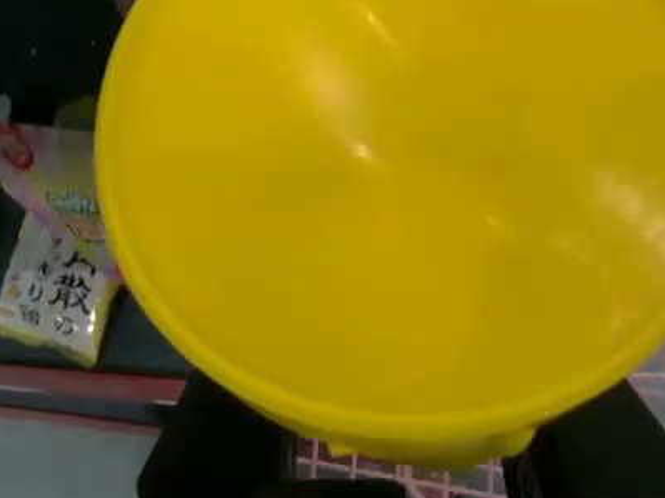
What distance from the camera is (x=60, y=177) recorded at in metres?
0.364

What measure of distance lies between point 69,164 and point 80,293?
19.8 centimetres

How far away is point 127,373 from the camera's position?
50.4 cm

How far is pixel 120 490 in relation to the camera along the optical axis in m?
0.986

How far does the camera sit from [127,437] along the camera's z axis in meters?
1.004

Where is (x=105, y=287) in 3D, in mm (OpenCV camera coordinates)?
(-207, 36, 513)

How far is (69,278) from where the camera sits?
520mm

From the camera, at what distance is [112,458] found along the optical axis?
100.4 cm

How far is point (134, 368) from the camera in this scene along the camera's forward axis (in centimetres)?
49.9

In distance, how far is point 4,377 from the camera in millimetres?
559

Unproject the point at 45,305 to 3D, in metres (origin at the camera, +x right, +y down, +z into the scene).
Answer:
(-0.265, 0.053, 0.519)

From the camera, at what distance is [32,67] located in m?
0.573

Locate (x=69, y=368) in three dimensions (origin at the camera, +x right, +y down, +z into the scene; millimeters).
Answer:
(-245, 112, 522)
